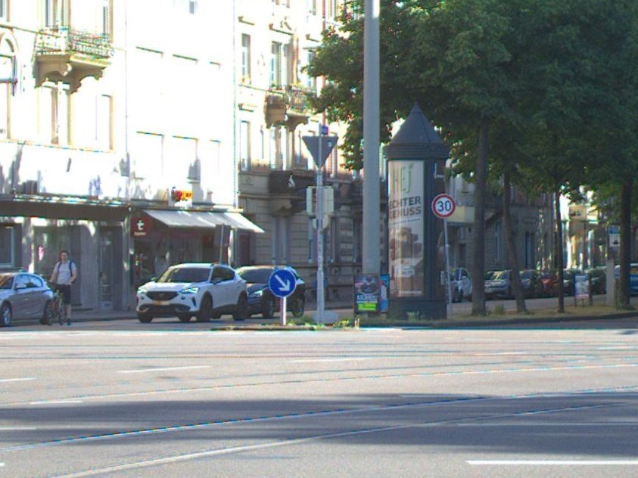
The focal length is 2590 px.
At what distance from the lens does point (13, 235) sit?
77091 mm

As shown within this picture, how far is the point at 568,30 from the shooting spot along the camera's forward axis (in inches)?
2736

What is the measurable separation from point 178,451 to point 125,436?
1.62m

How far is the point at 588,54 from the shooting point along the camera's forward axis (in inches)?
2720

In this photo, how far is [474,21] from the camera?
66548mm

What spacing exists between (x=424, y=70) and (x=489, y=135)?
6.45 m

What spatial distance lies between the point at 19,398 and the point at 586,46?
4663cm

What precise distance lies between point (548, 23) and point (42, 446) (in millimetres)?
51643

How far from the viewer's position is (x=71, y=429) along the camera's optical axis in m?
19.5

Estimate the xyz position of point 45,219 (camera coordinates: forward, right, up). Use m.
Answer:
(79.40, -8.35, 0.58)

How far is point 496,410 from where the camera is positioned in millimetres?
21971

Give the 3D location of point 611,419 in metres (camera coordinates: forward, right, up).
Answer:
(20.87, 2.36, -1.45)

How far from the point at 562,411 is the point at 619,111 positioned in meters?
48.0

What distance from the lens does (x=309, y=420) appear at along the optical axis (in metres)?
20.6

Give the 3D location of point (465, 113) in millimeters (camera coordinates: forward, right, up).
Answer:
(70413, 3996, 3393)

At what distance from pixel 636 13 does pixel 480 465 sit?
53304 mm

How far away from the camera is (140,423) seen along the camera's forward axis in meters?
20.3

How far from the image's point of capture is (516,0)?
68397mm
